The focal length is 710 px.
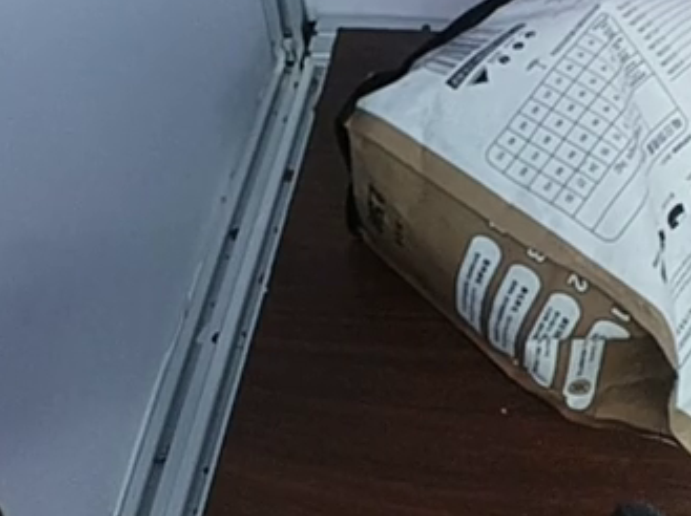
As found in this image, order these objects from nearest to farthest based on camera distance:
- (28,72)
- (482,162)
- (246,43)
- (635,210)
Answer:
(28,72), (635,210), (482,162), (246,43)

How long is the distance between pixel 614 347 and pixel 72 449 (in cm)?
26.7

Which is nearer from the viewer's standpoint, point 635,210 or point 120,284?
point 635,210

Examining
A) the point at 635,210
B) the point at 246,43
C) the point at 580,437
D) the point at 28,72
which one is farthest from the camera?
the point at 246,43

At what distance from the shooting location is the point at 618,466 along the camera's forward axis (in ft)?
1.16

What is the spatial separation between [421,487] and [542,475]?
0.07 meters

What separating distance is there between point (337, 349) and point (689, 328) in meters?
0.20

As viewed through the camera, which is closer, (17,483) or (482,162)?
(17,483)

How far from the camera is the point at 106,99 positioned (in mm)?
336

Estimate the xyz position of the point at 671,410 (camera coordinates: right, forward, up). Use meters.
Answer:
(0.149, 0.297, -0.072)

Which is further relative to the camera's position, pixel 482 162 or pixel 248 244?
pixel 248 244

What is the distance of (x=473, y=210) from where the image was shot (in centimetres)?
32.9

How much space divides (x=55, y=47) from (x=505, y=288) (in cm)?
23.9

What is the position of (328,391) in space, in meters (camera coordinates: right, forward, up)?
(-0.009, 0.397, -0.076)

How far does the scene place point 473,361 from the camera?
1.310 feet

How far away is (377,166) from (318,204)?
4.66 inches

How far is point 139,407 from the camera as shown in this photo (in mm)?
398

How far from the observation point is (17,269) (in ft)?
0.92

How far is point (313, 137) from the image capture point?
0.51 m

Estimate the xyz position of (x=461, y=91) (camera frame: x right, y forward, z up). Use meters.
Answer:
(0.058, 0.343, 0.082)

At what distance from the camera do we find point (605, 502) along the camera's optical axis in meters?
0.34

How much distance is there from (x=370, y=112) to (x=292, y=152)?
0.15 meters

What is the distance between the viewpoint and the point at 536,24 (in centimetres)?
35.3
